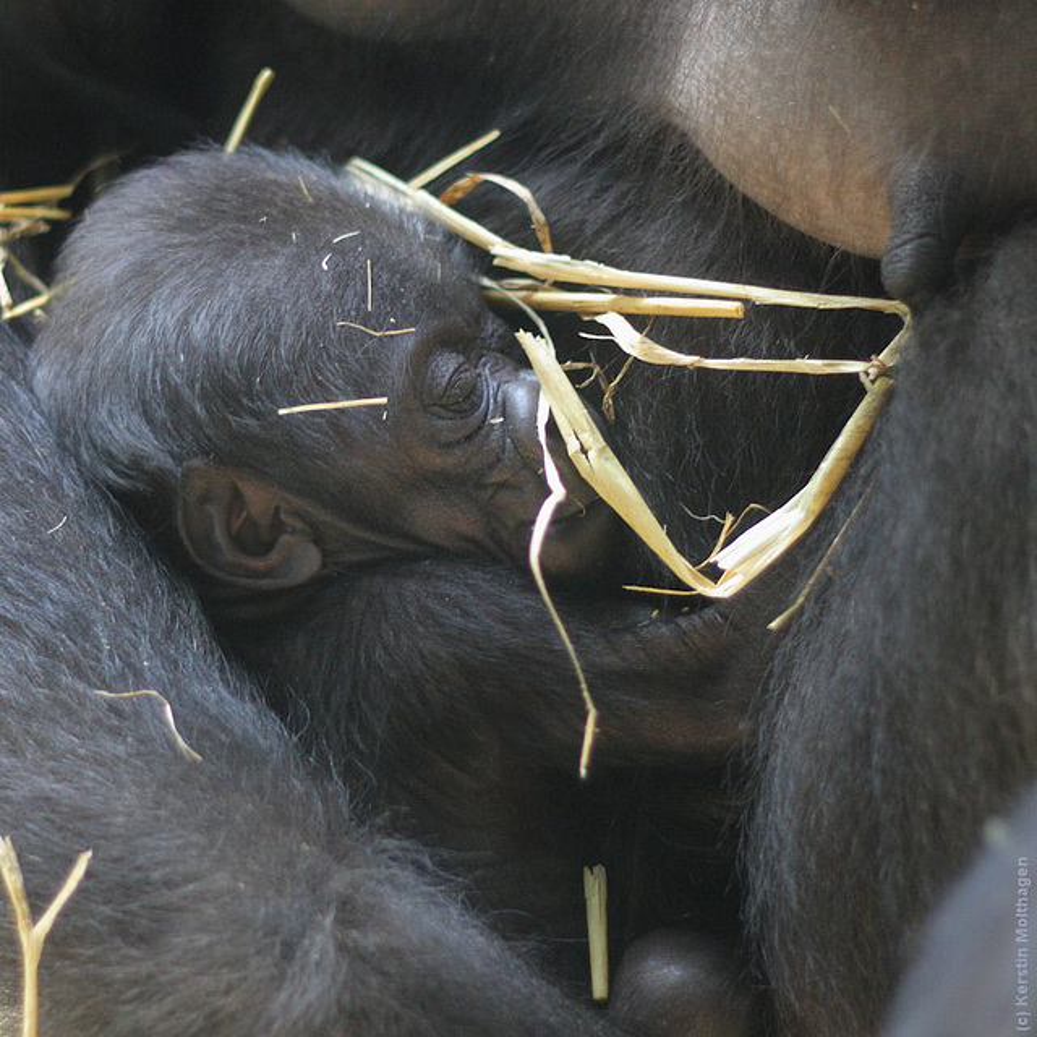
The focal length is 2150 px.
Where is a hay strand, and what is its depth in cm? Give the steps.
Pixel: (676, 358)
Edges: (595, 320), (867, 371)
Span in pixels = sqrt((867 - 595)^2 + (371 - 320)^2) = 277 px
Physical span ≈ 7.1 cm
Depth = focal length * physical span / span in pixels = 2150 * 7.1 / 277 = 55.1 cm
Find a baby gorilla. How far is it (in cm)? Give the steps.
Pixel: (392, 533)
Edges: (120, 183), (742, 1019)
Span in pixels = sqrt((742 - 120)^2 + (1019 - 183)^2) = 1042 px
Physical span ≈ 28.5 cm
Depth = focal length * physical span / span in pixels = 2150 * 28.5 / 1042 = 58.8 cm
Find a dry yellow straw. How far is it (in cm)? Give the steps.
Pixel: (597, 930)
Edges: (595, 866), (600, 1000)
Span in pixels = sqrt((600 - 595)^2 + (1000 - 866)^2) = 134 px
Physical span ≈ 3.6 cm
Depth = focal length * physical span / span in pixels = 2150 * 3.6 / 134 = 57.8 cm
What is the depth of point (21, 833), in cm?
50.0
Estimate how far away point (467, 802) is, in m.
0.585
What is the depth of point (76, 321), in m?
0.601
